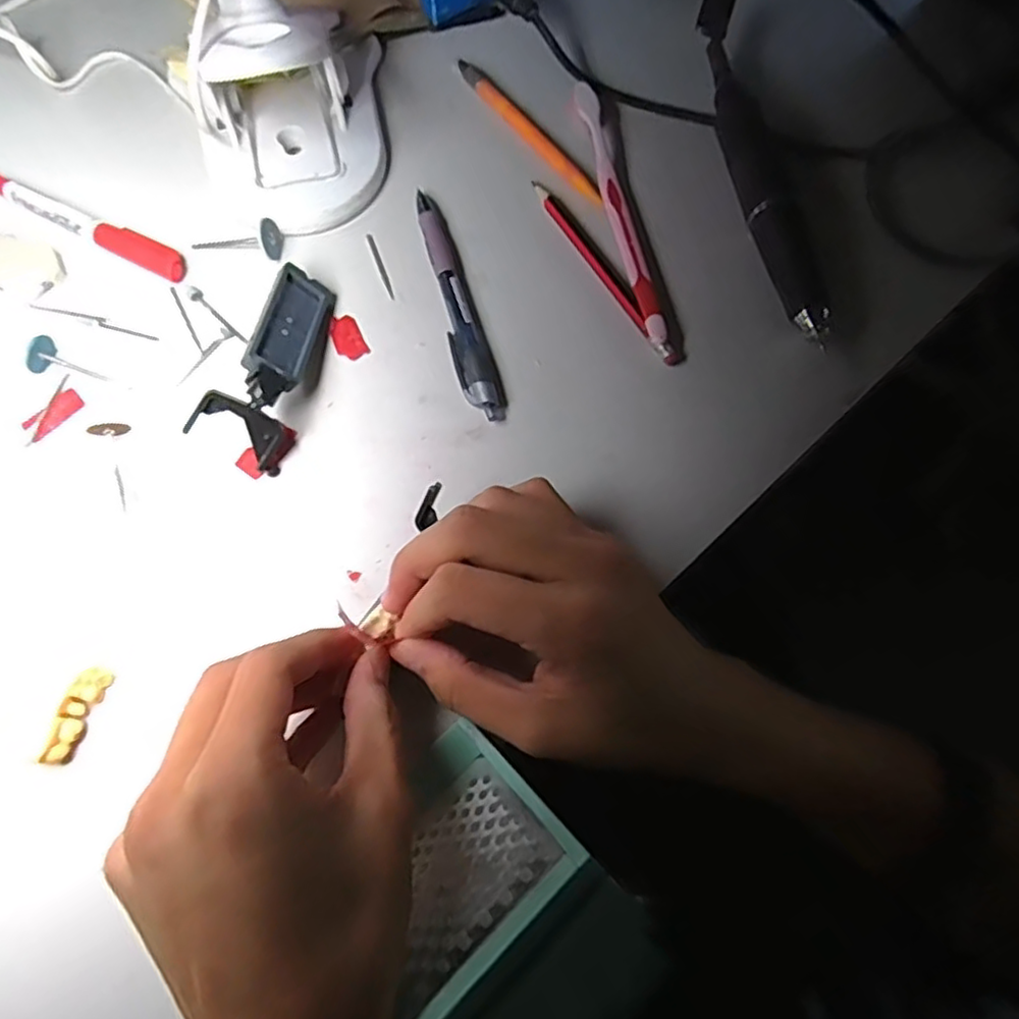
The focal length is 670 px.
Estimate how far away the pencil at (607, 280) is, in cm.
35.3
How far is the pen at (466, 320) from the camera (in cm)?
34.4
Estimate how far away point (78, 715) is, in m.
0.27
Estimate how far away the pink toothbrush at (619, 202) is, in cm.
36.3
